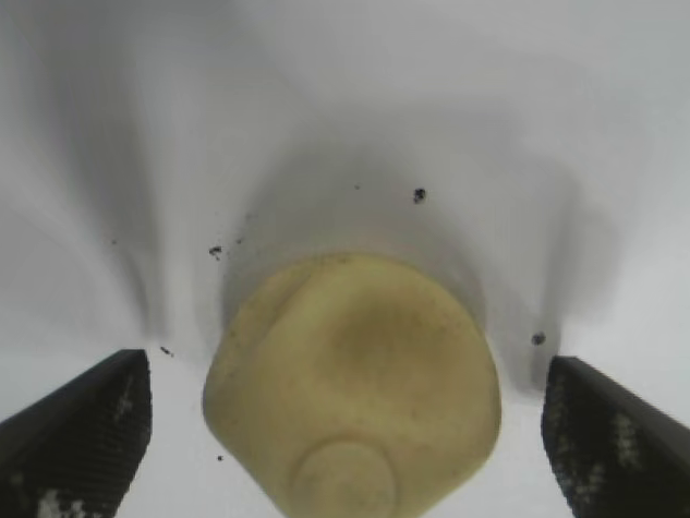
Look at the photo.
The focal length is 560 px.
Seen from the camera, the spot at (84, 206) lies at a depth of 12.4 cm.
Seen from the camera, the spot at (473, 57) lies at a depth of 11.0 cm.
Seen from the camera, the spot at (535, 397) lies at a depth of 13.1 cm.
